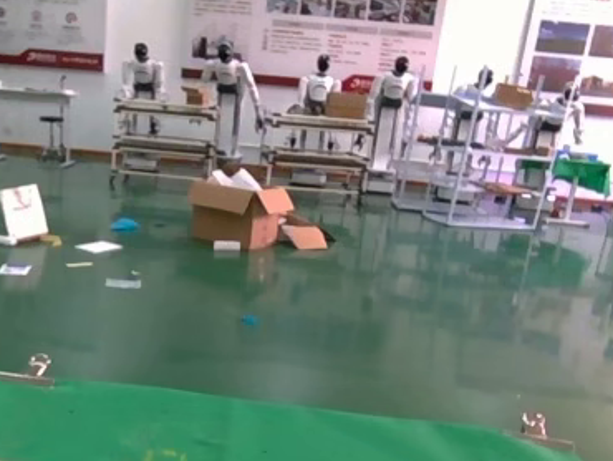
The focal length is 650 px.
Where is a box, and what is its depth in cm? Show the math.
Location: (226, 211)
Edge pixels: (192, 212), (278, 220)
Span in pixels = √((278 − 192)² + (220 − 212)²) = 86 px
Physical span ≈ 52.8 cm
Distance = focal length × physical span / span in pixels = 650 × 52.8 / 86 = 399.1 cm
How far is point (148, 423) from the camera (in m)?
0.693
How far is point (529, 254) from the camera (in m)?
3.935
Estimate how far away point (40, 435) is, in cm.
65.1
